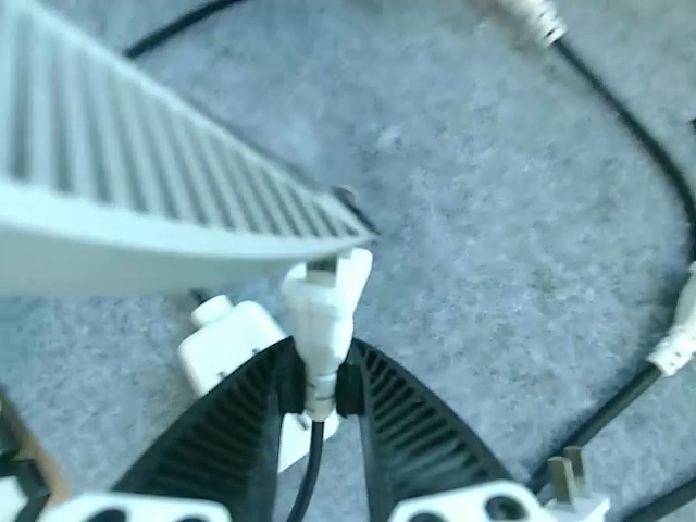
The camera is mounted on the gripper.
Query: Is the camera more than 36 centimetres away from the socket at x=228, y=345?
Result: no
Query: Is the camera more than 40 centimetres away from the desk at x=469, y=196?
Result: no
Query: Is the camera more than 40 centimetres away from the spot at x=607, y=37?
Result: no
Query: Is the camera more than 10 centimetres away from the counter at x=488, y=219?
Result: yes
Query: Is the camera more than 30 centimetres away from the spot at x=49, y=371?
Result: no
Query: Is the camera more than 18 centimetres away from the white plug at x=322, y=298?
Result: no
